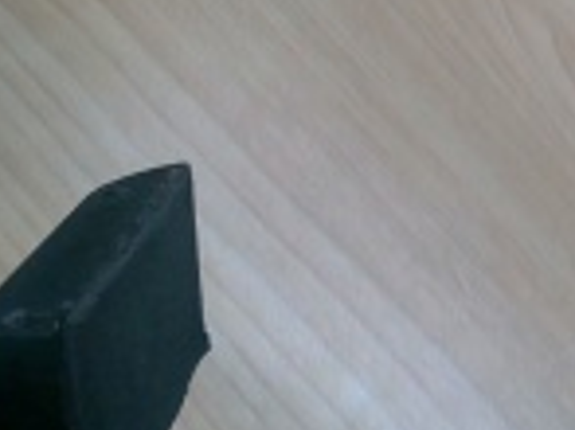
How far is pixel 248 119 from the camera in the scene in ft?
0.81

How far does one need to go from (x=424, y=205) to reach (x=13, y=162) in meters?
0.11

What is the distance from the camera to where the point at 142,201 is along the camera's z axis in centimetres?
9.0

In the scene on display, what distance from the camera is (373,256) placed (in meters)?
0.23

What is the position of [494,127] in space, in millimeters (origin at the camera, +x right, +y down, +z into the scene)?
(62, -26, 246)

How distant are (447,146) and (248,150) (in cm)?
5.7

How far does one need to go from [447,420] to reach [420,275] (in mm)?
39

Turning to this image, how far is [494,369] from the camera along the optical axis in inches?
8.37

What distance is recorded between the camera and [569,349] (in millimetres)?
215

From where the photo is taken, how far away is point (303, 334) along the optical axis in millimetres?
217

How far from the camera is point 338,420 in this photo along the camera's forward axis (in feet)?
0.68

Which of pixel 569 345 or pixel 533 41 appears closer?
pixel 569 345

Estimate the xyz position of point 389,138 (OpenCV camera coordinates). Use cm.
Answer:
(3.0, -2.2, 24.4)

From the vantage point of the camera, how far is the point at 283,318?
21.8cm

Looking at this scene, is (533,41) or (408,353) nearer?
(408,353)

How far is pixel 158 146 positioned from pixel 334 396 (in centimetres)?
8.5

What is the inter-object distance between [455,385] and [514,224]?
0.163ft

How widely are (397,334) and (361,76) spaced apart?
81 mm

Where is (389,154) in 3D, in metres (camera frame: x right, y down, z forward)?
(0.030, -0.017, 0.241)

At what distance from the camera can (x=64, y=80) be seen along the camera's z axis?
0.25 metres
